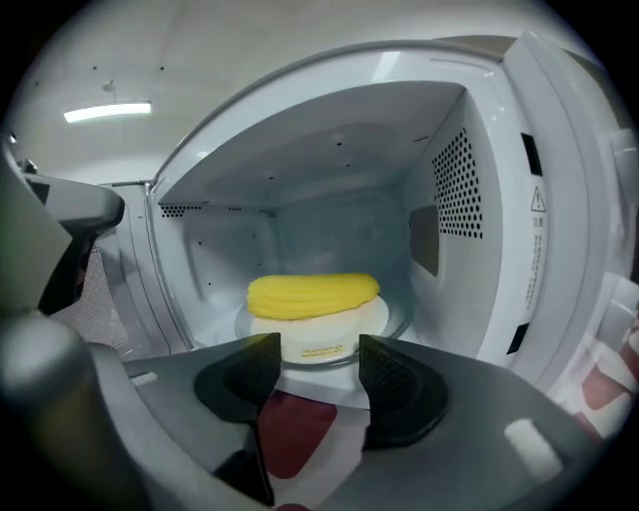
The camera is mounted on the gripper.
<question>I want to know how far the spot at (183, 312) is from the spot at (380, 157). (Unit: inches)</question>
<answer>About 11.4 in.</answer>
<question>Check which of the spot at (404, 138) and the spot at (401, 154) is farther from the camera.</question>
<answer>The spot at (401, 154).</answer>
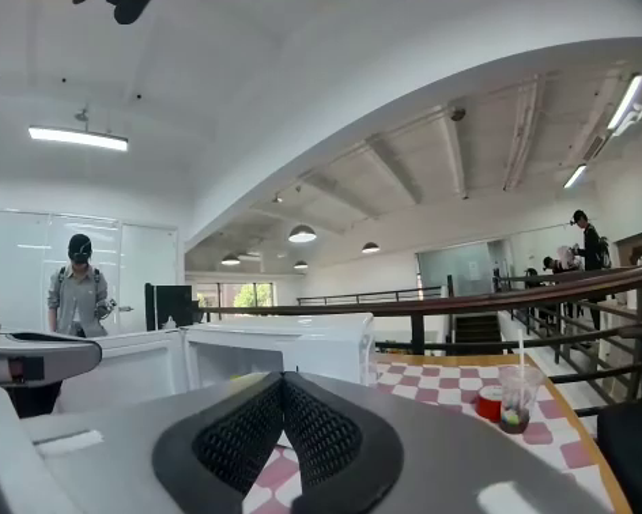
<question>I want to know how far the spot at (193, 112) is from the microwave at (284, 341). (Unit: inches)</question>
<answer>About 121.3 in.</answer>
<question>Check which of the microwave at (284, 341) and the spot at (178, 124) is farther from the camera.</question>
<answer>The spot at (178, 124).</answer>
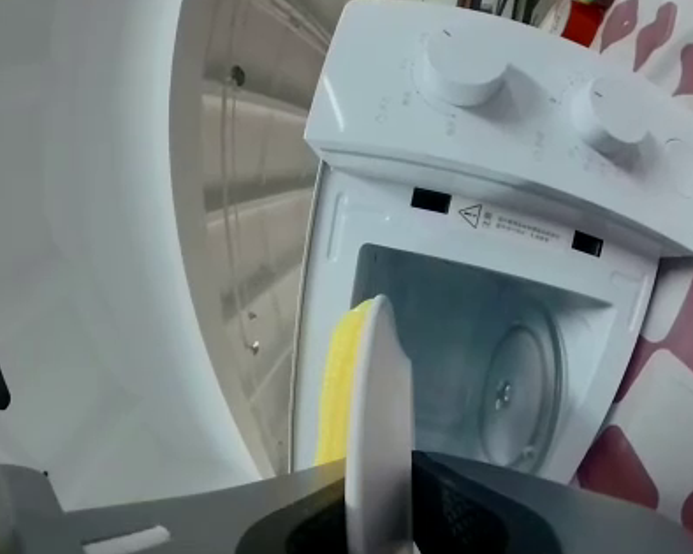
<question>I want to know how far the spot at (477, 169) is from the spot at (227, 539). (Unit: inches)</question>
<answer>About 6.3 in.</answer>
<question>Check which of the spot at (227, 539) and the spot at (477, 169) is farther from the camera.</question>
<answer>The spot at (477, 169).</answer>
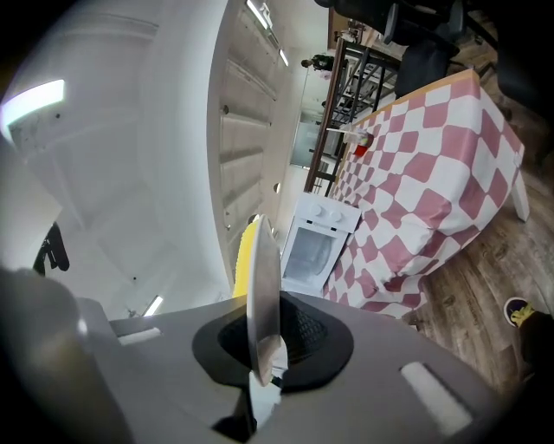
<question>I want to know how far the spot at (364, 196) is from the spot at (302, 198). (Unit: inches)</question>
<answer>About 10.1 in.</answer>
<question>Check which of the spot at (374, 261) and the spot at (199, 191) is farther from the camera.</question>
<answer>The spot at (199, 191).</answer>
